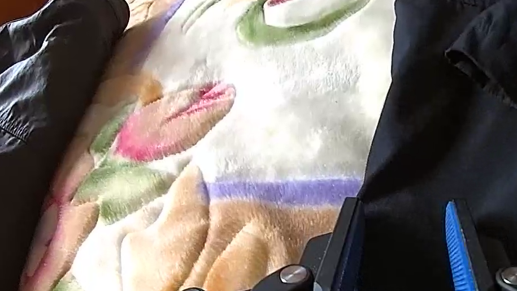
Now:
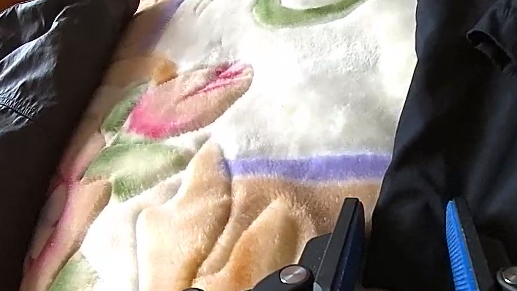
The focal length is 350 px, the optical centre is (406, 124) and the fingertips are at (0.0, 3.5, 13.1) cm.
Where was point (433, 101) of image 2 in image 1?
[410, 123]
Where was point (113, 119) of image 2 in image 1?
[102, 140]
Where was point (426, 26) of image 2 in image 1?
[403, 44]
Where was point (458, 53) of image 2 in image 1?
[438, 71]
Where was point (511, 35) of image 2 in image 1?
[490, 52]
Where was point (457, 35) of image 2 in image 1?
[436, 52]
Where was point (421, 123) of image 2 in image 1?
[395, 145]
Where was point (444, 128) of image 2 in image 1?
[420, 150]
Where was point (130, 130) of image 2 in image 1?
[116, 152]
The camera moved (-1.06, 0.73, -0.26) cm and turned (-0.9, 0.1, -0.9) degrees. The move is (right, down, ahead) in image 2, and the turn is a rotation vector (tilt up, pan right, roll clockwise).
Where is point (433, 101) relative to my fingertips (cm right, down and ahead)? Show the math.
In image 1: (410, 123)
Lens distortion: small
With the camera's turn undone = (410, 123) rotated by (0.9, -0.1, 0.9) degrees = (409, 118)
Disparity in x = 409 - 433 = -24 px
Pixels from centre = 409 - 406 = 3 px
Depth = (focal length · move right - pixels from centre · move ahead) / disparity = (350 · (-1.06) - 3 · (-0.26)) / (-24) = (-371 - (-0.78)) / (-24) = -370.22 / (-24) = 15.4 cm
Right of the camera = (x - centre x) · depth / focal length = (433 - 406) · 15.4 / 350 = 1.2 cm
Down from the camera = (y - centre y) · depth / focal length = (101 - 124) · 15.4 / 350 = -1.0 cm
Offset = (right, down, depth) - fingertips = (1.2, -1.0, 15.4) - (0.0, 3.5, 13.1) = (1.2, -4.5, 2.3) cm
Is that point where the fingertips would close? no
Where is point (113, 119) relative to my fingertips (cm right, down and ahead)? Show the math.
In image 1: (102, 140)
Lens distortion: too large to triangulate
Estimated depth ≈ 15.8 cm
Right of the camera ≈ -17.9 cm
Down from the camera ≈ -0.3 cm
Offset = (right, down, depth) - fingertips = (-17.9, -0.3, 15.8) - (0.0, 3.5, 13.1) = (-17.9, -3.8, 2.7) cm
Is that point where the fingertips would close? no
